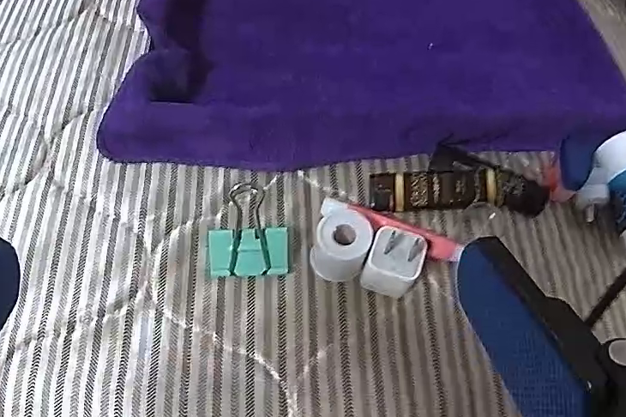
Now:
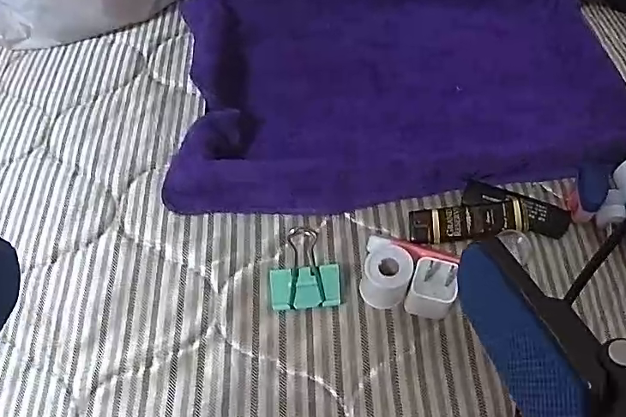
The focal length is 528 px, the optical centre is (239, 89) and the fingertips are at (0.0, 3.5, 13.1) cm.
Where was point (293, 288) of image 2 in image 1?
[235, 252]
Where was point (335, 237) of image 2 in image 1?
[285, 197]
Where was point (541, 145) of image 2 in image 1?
[520, 114]
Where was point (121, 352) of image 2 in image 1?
[41, 313]
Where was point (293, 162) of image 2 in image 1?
[245, 111]
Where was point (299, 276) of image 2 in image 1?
[242, 239]
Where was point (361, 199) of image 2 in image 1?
[319, 157]
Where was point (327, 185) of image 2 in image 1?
[281, 139]
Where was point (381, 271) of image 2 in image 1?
[335, 239]
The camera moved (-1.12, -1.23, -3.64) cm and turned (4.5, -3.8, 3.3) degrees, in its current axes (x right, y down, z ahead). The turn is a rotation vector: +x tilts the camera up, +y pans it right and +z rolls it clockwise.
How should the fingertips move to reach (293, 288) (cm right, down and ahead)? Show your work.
Match in image 1: (235, 252)
Lens distortion: too large to triangulate
Depth by eye: about 29.1 cm
Right of the camera: about 3.2 cm
Down from the camera: about 11.6 cm
From the fingertips = (right, down, depth) - fingertips = (3.2, 11.6, 29.1) - (0.0, 3.5, 13.1) = (3.2, 8.1, 16.0) cm
Would closing now pinch that exact spot? no
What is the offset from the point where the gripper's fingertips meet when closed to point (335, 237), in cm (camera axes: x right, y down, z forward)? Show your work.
Match in image 1: (285, 197)
Lens distortion: small
Without the rotation = (285, 197) rotated by (-4.5, 3.8, -3.3) degrees = (329, 238)
Parallax in x = 329 - 335 = -6 px, too small to triangulate
Depth by eye: about 32.6 cm
Right of the camera: about 6.2 cm
Down from the camera: about 9.5 cm
From the fingertips = (right, down, depth) - fingertips = (6.2, 9.5, 32.6) - (0.0, 3.5, 13.1) = (6.2, 6.0, 19.5) cm
Would closing now pinch that exact spot? no
